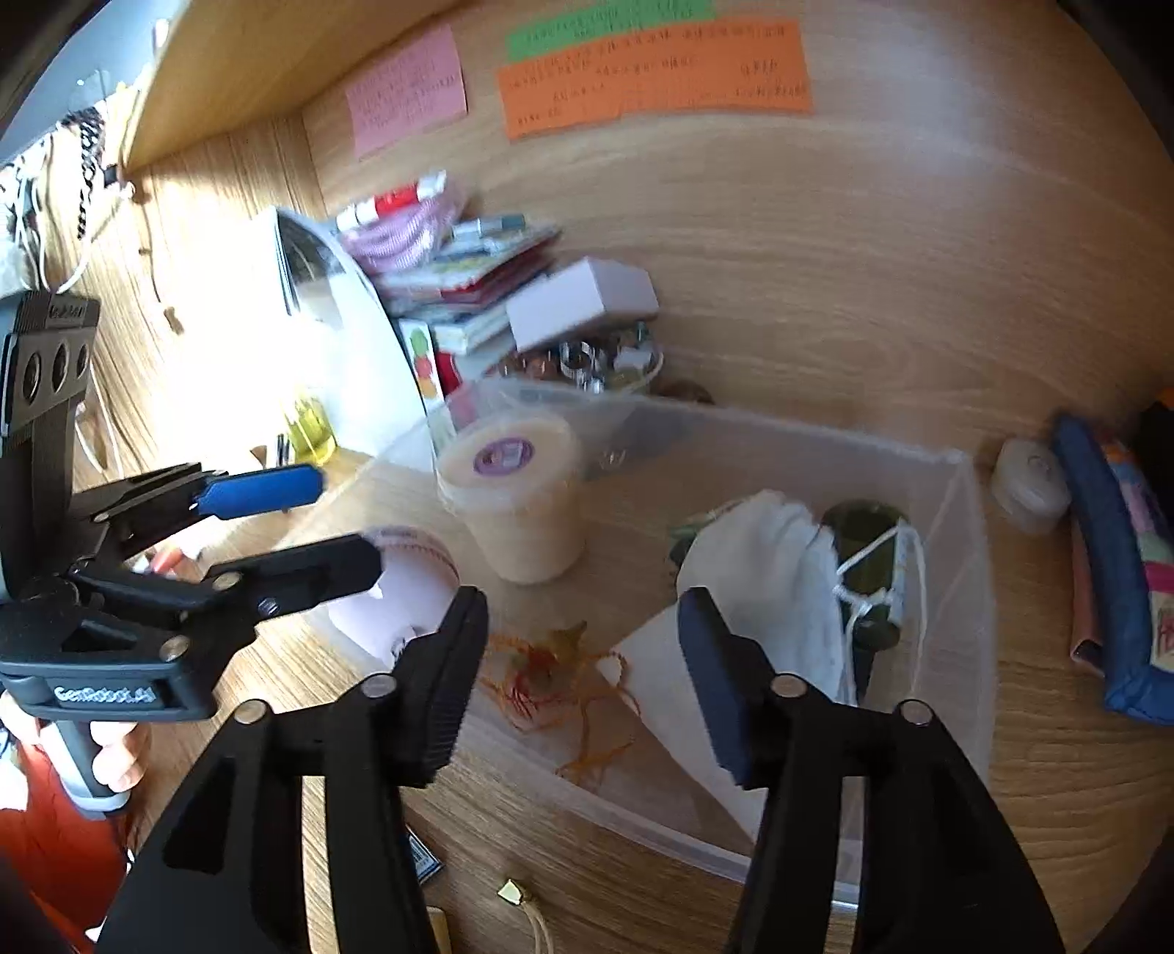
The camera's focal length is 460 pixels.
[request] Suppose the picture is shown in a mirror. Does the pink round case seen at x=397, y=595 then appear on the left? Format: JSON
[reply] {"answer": "no"}
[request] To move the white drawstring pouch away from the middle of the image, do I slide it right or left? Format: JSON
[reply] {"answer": "right"}
